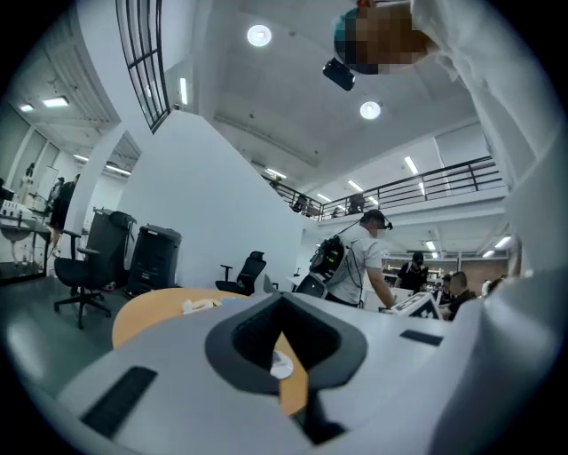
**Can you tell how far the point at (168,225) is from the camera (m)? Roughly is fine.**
Close to 1.86 meters.

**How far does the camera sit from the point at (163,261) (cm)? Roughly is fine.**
I'd say 134 centimeters.

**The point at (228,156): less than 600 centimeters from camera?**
yes

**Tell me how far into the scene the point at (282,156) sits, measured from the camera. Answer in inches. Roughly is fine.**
239 inches or so.

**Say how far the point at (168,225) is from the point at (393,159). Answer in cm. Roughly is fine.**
Roughly 734 centimeters.

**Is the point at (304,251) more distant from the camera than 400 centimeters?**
yes

